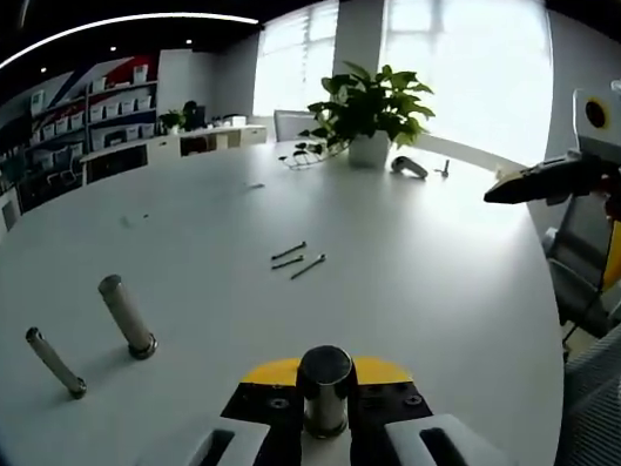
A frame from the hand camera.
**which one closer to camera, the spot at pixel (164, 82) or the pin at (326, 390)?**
pin at (326, 390)

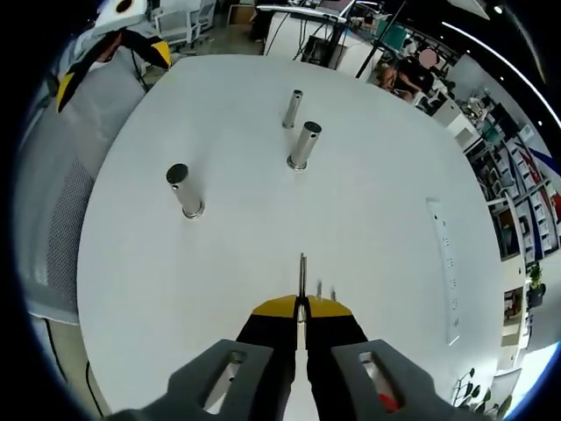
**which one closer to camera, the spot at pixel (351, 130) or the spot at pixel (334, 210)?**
spot at pixel (334, 210)

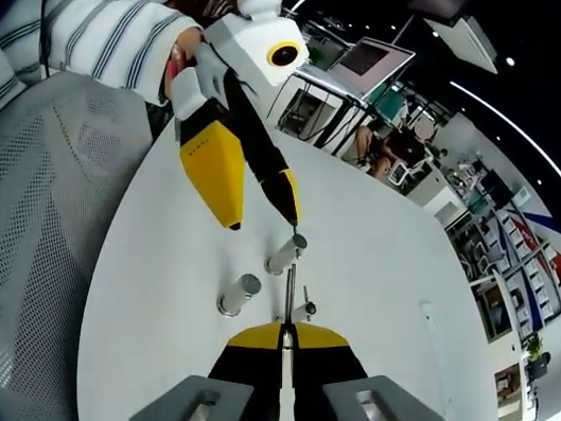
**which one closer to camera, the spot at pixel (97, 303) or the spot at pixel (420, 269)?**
spot at pixel (97, 303)

